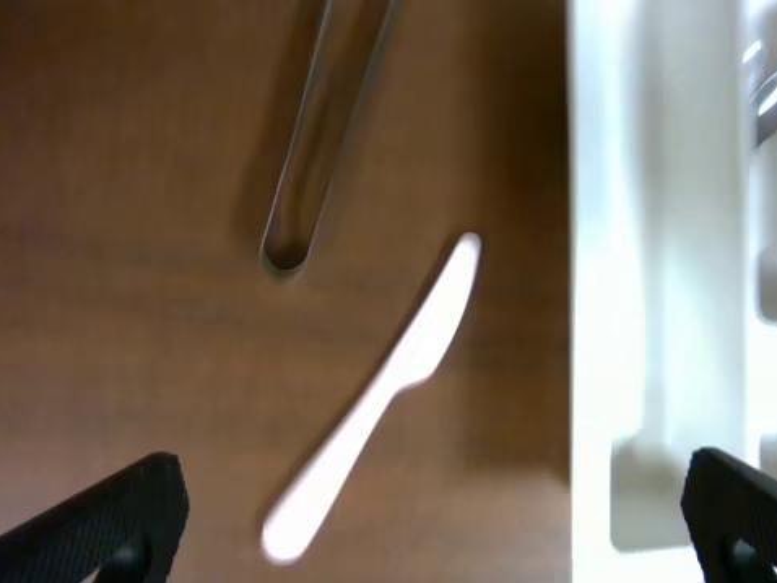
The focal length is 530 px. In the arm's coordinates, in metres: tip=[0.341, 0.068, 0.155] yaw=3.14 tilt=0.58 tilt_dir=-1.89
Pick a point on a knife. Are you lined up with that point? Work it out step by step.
Knife: pixel (381, 398)
Spot straight below the gripper: (368, 390)
Gap right in the image ≈ 0.006 m
Gap up in the image ≈ -0.004 m
Image right, in the arm's axes = (cos(yaw), sin(yaw)) = (cos(3.14), sin(3.14)) = (-1.000, 0.002)
Image up, in the arm's axes = (-sin(yaw), cos(yaw)) = (-0.002, -1.000)
Move = gap right · image right + gap up · image up = 0.006 · (-1.000, 0.002) + (-0.004) · (-0.002, -1.000) = (-0.006, 0.004) m
New position = tip + move = (0.341, 0.068) + (-0.006, 0.004) = (0.335, 0.072) m
Distance to move = √((-0.006)² + 0.004²) = 0.007 m
Lined up (within 0.02 m)? 0.007 < 0.02, so yes
